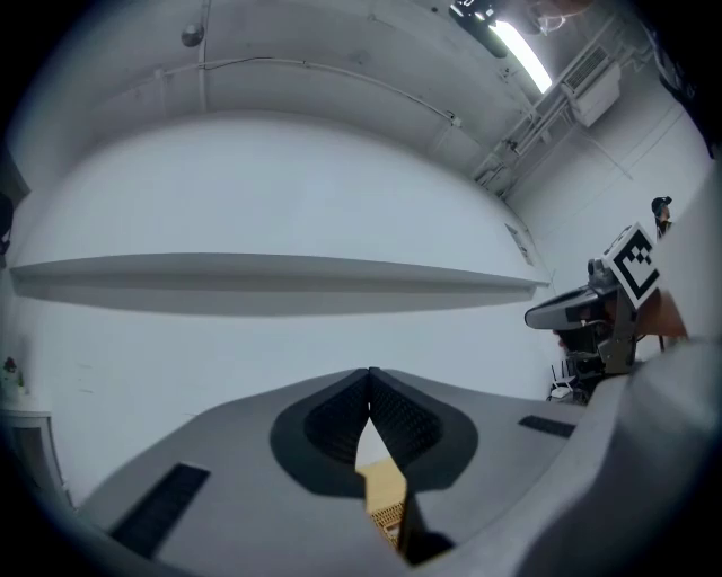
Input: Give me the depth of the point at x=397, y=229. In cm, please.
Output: 77.1 centimeters, roughly.
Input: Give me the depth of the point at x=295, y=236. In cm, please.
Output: 55.8 centimeters, roughly.
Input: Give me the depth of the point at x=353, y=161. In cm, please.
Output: 94.7 centimeters, roughly.
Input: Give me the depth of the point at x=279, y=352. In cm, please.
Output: 53.3 centimeters, roughly.
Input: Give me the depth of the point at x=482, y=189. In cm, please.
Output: 196.9 centimeters, roughly.
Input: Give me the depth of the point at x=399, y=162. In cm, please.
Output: 120.4 centimeters, roughly.
